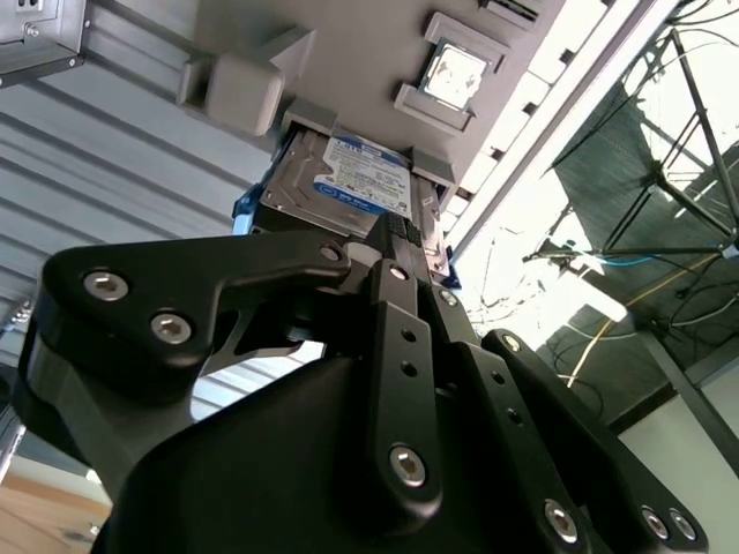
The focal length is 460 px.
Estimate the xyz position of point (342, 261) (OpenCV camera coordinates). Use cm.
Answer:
(-0.6, -0.3, 11.5)

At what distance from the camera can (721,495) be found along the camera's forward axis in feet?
4.336

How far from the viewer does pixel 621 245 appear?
4.283 feet

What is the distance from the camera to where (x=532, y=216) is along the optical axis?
4.231ft

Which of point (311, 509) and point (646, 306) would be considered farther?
point (646, 306)

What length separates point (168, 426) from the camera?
0.070 meters

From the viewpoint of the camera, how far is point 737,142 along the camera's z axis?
1.137 meters

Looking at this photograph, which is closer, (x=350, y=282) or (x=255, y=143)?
(x=350, y=282)

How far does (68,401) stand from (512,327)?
1528 millimetres

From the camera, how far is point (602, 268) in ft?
4.397

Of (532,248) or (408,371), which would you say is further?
(532,248)

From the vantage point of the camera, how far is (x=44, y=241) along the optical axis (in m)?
0.417

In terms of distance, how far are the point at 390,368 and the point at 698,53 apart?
132.4 centimetres

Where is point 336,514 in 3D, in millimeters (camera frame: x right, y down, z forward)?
(-4, 32, 61)

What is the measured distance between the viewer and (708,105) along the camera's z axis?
3.593ft

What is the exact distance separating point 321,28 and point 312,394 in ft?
0.968

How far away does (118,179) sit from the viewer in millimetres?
379

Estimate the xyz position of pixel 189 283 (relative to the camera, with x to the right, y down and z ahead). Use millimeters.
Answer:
(-32, 2, 82)

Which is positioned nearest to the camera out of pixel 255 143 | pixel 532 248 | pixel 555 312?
pixel 255 143

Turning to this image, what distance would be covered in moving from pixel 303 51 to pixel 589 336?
145.6cm

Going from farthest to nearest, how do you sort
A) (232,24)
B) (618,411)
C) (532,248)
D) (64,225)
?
(618,411), (532,248), (64,225), (232,24)

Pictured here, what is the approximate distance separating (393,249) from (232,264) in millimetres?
62

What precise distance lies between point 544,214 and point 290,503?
1340 millimetres
